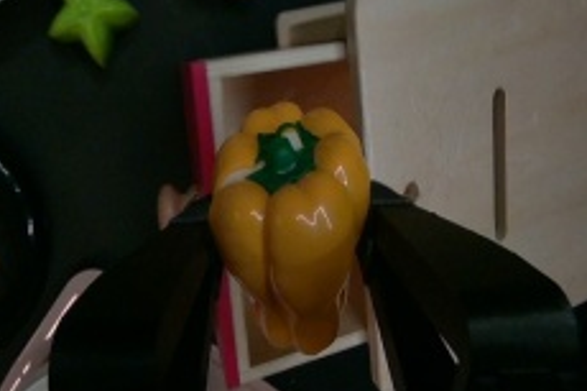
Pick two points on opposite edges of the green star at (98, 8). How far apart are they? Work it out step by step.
True size: about 3.7 cm
Edge pixels: (64, 6), (135, 12)
Size in the image = sqrt((135 - 64)^2 + (12 - 6)^2) = 71 px
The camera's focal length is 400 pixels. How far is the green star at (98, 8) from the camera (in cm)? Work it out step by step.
Distance = focal length * true size / size in the image = 400 * 3.7 / 71 = 20.8 cm
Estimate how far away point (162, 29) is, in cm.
25.4
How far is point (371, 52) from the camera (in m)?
0.188
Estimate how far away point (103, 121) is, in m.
0.250
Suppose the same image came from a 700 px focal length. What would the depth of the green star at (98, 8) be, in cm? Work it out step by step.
Distance = focal length * true size / size in the image = 700 * 3.7 / 71 = 36.5 cm
